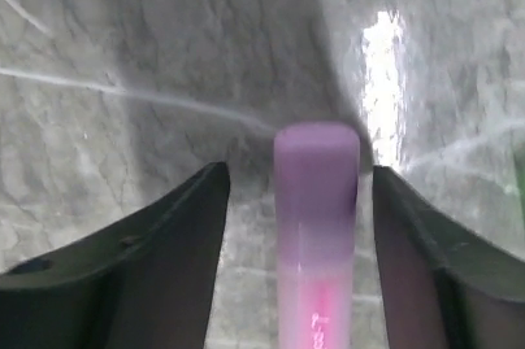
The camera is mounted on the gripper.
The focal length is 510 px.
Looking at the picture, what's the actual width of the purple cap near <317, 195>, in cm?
approximately 2.3 centimetres
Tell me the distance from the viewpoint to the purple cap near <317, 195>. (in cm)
approximately 13.8 centimetres
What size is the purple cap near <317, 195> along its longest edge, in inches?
approximately 1.7 inches
